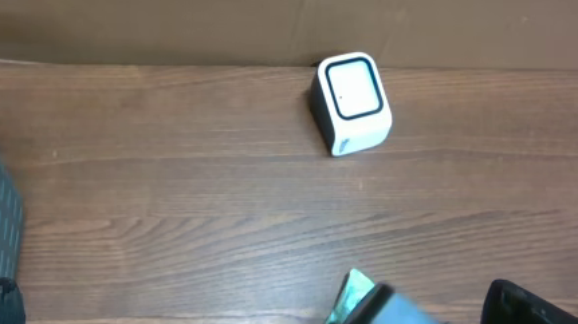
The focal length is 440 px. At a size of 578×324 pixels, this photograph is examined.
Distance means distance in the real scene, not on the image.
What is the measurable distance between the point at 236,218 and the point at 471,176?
0.358m

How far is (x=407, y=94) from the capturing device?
2.381 ft

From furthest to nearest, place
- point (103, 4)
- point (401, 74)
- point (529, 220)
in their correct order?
point (401, 74) → point (529, 220) → point (103, 4)

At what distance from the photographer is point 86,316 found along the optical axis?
1.631 ft

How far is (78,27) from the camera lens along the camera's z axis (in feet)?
1.968

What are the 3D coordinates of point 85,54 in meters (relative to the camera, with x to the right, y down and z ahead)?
(-0.315, -0.167, 0.641)

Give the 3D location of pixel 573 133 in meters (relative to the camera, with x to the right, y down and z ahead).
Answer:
(0.459, -0.048, 0.746)

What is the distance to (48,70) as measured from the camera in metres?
0.633

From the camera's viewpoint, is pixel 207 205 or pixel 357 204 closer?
pixel 207 205

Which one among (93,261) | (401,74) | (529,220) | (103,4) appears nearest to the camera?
(93,261)

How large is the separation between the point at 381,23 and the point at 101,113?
43.6 centimetres

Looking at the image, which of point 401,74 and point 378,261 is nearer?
point 378,261

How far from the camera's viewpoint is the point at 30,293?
0.496 meters

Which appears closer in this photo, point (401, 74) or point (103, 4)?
point (103, 4)

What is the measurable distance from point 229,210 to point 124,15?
0.313m

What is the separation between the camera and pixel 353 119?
608 millimetres

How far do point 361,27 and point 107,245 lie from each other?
18.64 inches

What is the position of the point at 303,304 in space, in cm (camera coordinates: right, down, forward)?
(1.7, 17.7, 54.9)

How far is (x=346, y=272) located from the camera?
0.577 metres

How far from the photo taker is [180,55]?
66.8 cm

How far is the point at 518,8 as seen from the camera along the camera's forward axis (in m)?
0.659

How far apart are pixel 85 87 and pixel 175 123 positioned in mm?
152

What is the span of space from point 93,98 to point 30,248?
23.3 centimetres
